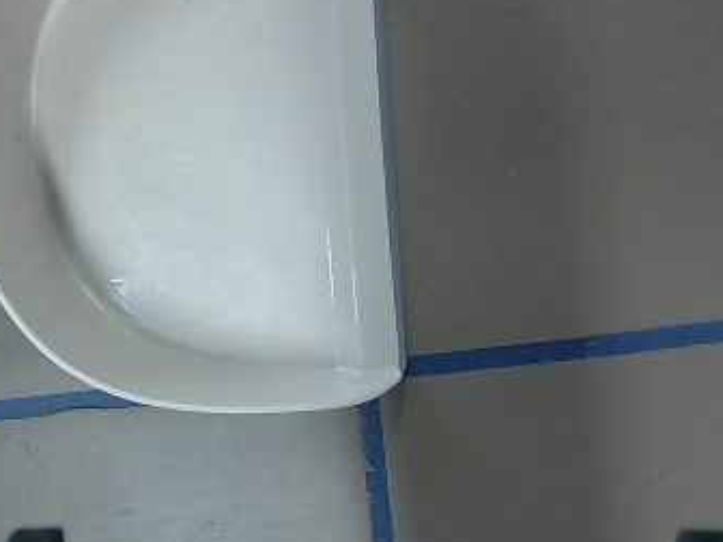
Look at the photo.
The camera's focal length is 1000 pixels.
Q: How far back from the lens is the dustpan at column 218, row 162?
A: Approx. 17.2 inches.
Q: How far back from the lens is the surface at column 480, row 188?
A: Approx. 17.4 inches.
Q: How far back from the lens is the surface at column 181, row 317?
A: Approx. 17.2 inches.
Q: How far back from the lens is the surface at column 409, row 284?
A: Approx. 17.4 inches.
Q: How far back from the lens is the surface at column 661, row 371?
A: Approx. 17.7 inches.
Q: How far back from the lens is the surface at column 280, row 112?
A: Approx. 17.2 inches.
